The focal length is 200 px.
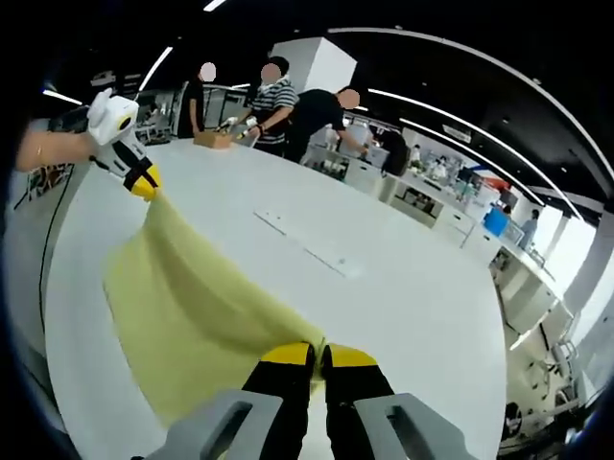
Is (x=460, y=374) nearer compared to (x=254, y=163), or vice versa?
(x=460, y=374)

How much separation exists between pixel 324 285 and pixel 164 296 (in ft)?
0.844

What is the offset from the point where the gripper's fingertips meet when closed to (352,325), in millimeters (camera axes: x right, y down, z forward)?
(46, 64, 163)

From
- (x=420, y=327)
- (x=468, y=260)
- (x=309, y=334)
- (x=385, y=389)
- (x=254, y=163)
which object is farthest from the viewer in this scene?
(x=254, y=163)

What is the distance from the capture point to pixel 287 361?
0.273ft

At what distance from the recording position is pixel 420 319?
0.327 m

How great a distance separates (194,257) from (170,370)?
0.126 meters

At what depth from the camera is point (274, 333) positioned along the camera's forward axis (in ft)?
0.417

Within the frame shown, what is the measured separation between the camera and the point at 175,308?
0.616 feet

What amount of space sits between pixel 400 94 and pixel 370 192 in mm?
3852

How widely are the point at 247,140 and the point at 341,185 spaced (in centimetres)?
94.7

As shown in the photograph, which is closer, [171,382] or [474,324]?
[171,382]

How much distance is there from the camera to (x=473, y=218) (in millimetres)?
1574

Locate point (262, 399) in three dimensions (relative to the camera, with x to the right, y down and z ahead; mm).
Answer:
(-18, 52, 53)

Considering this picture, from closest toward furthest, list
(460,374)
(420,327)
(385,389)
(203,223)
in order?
(385,389)
(460,374)
(420,327)
(203,223)

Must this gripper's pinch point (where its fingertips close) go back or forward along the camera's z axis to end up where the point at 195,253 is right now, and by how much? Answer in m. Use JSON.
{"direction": "forward", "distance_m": 0.050}

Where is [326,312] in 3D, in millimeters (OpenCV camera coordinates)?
(17, 101, 300)

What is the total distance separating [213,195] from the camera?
0.533m

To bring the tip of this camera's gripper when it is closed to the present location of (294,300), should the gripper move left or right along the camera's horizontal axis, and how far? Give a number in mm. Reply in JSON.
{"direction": "left", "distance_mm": 44}

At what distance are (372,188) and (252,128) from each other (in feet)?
4.654

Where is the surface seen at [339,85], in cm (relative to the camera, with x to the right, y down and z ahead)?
(40.1, -271.6, 261.0)

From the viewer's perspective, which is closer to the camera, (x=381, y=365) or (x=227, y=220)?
(x=381, y=365)

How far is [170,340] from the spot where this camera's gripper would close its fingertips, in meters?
0.180

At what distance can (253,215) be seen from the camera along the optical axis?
0.494m

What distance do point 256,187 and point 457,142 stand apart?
5.780 meters

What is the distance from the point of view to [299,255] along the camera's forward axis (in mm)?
407

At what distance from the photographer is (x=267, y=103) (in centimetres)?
130.1
